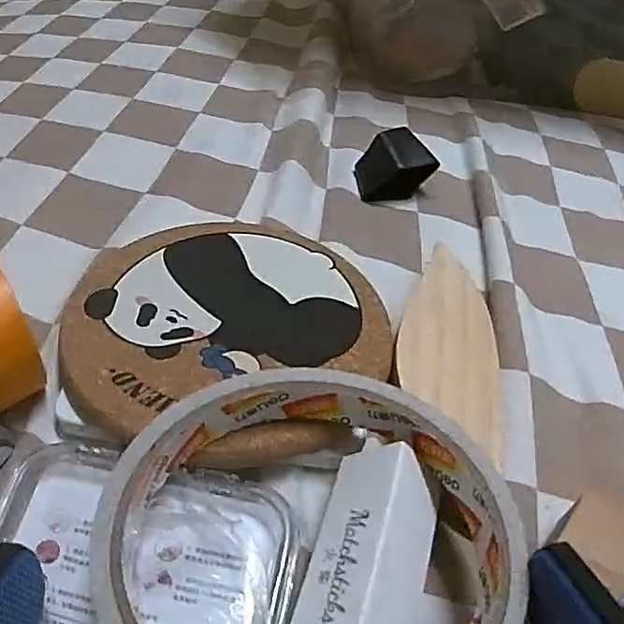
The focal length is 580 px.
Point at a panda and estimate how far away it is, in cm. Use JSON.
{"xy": [255, 295], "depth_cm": 17.1}
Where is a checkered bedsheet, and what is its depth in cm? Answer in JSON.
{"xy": [162, 75], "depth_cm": 29.2}
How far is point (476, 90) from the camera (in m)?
0.303
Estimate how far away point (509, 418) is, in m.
0.158
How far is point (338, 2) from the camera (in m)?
0.357
